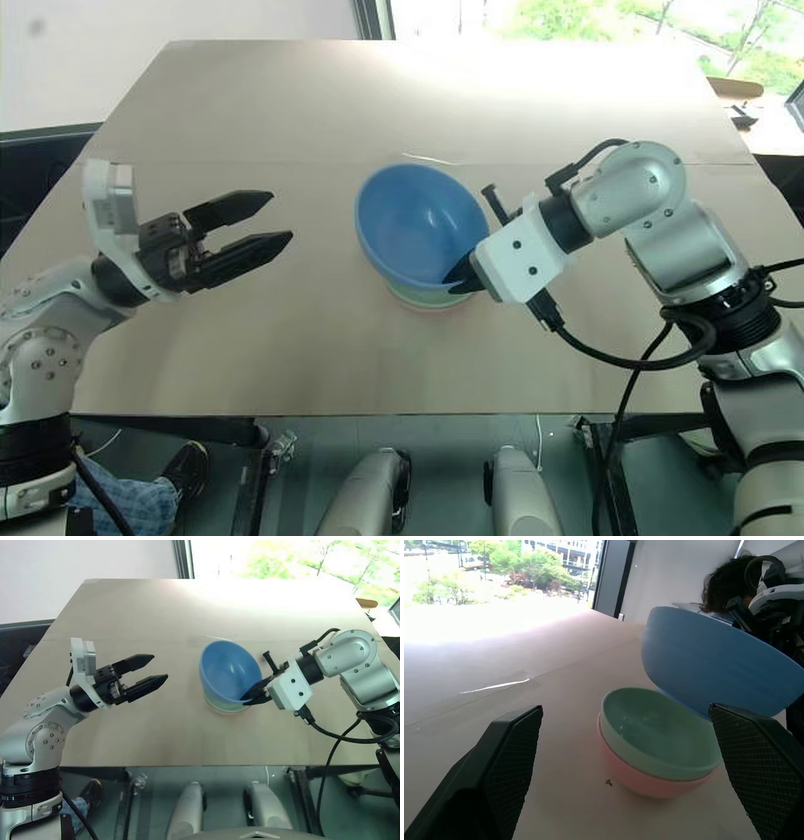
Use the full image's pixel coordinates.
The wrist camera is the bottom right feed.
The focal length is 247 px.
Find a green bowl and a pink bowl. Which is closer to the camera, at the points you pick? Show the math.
Green bowl: at (657, 734), depth ≈ 30.6 cm
Pink bowl: at (638, 776), depth ≈ 21.7 cm
Compare the depths: 21.7 < 30.6
Answer: pink bowl
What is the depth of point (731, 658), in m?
0.176
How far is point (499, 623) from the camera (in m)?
0.590
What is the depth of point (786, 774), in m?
0.061
